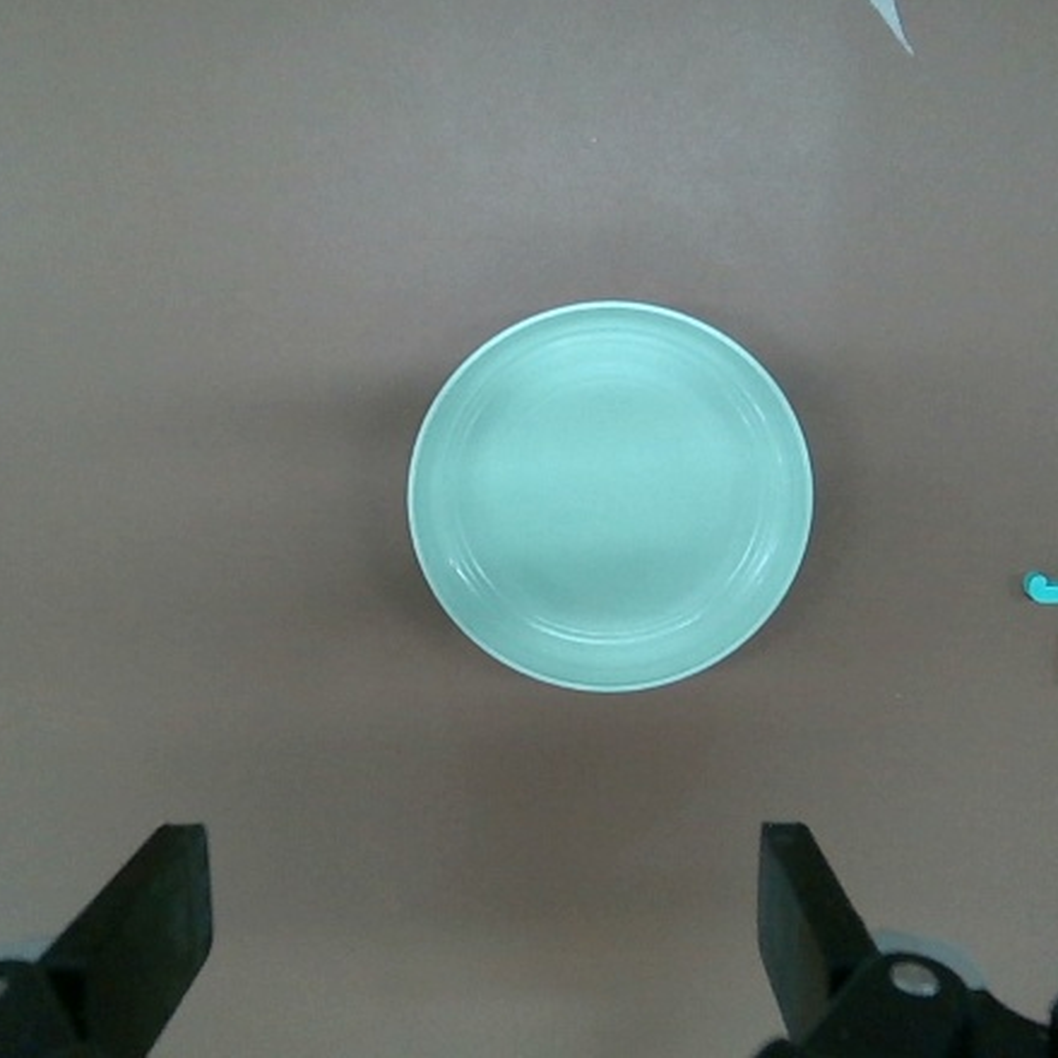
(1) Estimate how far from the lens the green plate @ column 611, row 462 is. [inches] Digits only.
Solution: 18.7
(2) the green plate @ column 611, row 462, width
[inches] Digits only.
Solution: 7.7
